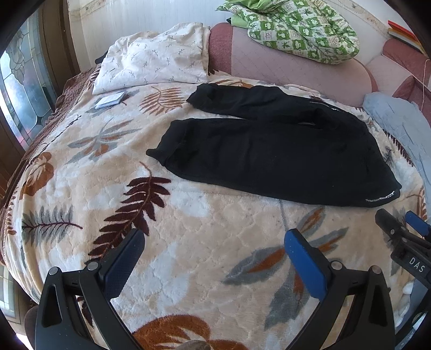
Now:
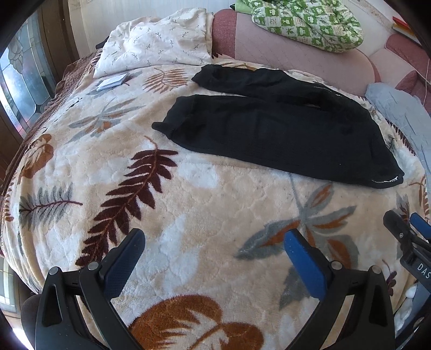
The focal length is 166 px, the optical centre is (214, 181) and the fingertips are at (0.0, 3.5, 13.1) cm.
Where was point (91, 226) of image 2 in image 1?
[91, 249]
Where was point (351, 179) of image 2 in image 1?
[344, 200]
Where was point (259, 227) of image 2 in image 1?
[246, 254]
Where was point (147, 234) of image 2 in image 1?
[141, 259]
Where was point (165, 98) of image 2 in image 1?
[160, 122]
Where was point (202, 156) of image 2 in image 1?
[194, 184]
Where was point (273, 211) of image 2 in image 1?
[261, 239]
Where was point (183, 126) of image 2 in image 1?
[176, 153]
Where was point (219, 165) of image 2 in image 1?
[209, 193]
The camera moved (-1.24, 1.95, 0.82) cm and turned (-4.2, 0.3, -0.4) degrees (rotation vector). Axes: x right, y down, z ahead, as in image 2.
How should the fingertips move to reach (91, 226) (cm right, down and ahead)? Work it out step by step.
Match in image 1: (91, 249)
Lens distortion: too large to triangulate
Depth by eye ≈ 14.1 cm
Right of the camera ≈ -13.7 cm
Down from the camera ≈ 5.0 cm
Offset = (right, down, depth) − fingertips = (-13.7, 5.0, 14.1) − (0.0, 3.5, 13.1) = (-13.7, 1.5, 1.0) cm
Between the fingers? no
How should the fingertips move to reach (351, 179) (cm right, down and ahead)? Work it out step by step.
Match in image 1: (344, 200)
Lens distortion: too large to triangulate
Depth by eye ≈ 17.9 cm
Right of the camera ≈ 19.8 cm
Down from the camera ≈ -0.2 cm
Offset = (right, down, depth) − fingertips = (19.8, -0.2, 17.9) − (0.0, 3.5, 13.1) = (19.8, -3.7, 4.8) cm
Between the fingers? no
